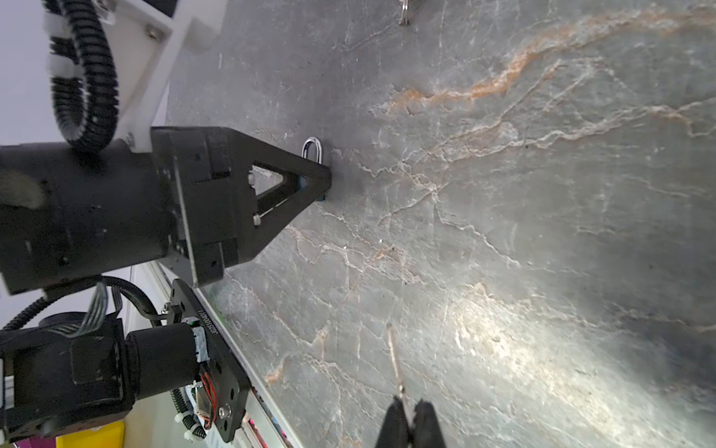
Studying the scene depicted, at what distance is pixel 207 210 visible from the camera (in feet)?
0.579

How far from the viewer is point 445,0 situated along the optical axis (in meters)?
0.178

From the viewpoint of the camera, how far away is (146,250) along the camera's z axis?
0.178m

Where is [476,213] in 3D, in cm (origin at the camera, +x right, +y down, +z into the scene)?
(5.9, -0.5, 16.3)

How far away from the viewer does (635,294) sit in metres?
0.113

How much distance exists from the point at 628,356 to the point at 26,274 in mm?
230

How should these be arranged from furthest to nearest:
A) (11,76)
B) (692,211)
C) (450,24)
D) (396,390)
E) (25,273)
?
(11,76)
(396,390)
(450,24)
(25,273)
(692,211)

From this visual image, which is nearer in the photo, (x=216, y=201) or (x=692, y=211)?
(x=692, y=211)

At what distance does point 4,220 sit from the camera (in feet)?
0.485

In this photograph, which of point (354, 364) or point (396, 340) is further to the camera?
point (354, 364)

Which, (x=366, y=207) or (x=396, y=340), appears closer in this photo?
(x=396, y=340)

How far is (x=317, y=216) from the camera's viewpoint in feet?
0.857

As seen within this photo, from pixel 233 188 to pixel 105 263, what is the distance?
6.1cm

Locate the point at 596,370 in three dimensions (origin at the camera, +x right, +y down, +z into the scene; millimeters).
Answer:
(94, 54, 122)

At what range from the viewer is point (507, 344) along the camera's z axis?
0.150m

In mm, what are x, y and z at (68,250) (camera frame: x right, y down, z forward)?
(-115, 10, 159)

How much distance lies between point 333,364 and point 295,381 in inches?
2.11

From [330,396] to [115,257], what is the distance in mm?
153

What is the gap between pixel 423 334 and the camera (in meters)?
0.187

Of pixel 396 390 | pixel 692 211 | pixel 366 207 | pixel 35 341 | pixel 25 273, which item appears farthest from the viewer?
pixel 35 341

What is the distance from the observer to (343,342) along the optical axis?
0.237m

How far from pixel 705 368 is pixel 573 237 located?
57 mm
